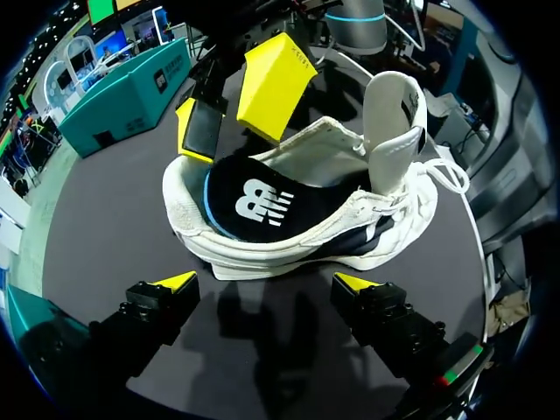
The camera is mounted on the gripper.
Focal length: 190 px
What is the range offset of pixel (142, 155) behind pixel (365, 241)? 13 cm
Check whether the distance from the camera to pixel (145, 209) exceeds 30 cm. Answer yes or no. no
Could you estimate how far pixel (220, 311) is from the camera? 16 cm
